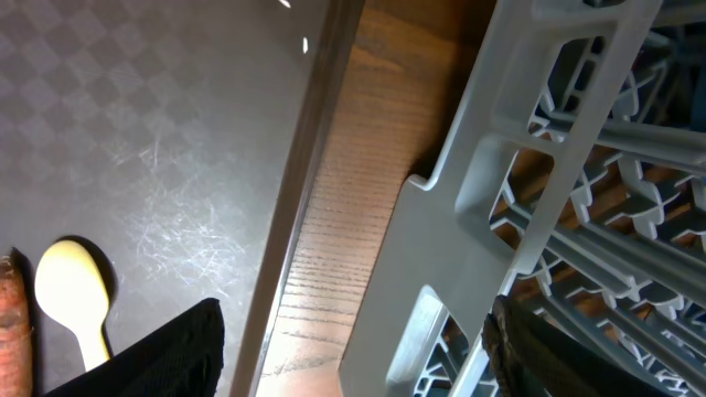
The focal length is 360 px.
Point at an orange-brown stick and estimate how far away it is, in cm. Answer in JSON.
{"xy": [18, 354], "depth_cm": 18.9}
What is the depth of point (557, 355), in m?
0.066
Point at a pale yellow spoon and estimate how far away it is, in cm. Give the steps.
Location: (70, 287)
Opposite edges: (51, 317), (105, 290)
Size in pixels = √((105 − 51)² + (317 − 290)²) = 60 px
Physical size ≈ 3.3 cm
Distance = focal length × physical size / size in pixels = 360 × 3.3 / 60 = 19.8 cm
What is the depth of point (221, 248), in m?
0.201
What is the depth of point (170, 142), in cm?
17.9
